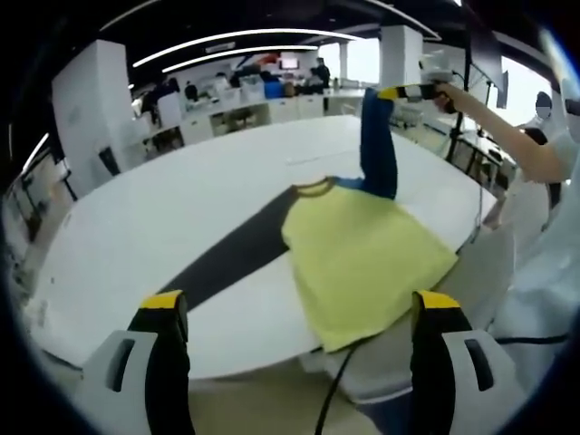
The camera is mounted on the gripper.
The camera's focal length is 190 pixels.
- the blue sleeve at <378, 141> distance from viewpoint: 16.1 inches
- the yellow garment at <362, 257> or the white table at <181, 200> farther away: The white table
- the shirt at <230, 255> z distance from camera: 15.6 inches
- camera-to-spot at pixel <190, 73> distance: 195.1 inches
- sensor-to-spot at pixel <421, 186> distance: 22.2 inches
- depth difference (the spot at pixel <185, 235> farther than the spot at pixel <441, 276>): 5.3 inches
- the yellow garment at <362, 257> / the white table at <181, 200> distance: 22.6 inches
